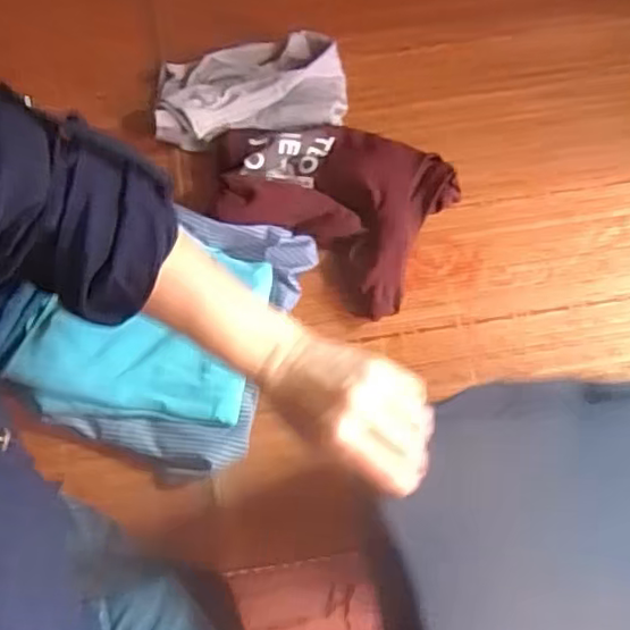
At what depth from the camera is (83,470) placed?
0.637 metres

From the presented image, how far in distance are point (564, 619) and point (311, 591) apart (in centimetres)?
21.6

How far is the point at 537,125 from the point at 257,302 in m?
0.490

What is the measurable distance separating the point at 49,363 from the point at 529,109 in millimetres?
595

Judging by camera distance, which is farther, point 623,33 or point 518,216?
point 623,33

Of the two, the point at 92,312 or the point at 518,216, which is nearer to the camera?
the point at 92,312

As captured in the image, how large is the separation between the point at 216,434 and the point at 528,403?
28.0 cm

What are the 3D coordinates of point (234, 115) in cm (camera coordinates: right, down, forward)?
(-8.5, -20.6, 76.3)

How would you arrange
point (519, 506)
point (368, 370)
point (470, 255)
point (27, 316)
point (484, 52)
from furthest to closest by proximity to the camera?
point (484, 52), point (470, 255), point (27, 316), point (519, 506), point (368, 370)

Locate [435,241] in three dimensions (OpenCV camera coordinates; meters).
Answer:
(0.130, -0.073, 0.744)

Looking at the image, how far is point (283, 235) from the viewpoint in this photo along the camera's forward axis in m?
0.704

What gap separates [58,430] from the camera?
645 mm

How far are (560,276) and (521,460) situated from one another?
25.8cm

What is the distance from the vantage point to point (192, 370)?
0.644 meters

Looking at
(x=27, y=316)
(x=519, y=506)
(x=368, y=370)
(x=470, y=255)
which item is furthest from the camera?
(x=470, y=255)

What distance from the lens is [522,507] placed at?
1.710ft

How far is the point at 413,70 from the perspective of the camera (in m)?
0.846

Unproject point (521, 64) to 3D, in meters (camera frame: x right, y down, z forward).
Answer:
(0.246, -0.288, 0.846)

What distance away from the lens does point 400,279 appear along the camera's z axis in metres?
0.670

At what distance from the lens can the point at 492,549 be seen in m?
0.504

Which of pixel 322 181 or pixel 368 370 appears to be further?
pixel 322 181

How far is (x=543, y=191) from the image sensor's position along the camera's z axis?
763 millimetres

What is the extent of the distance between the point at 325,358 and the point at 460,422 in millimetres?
137
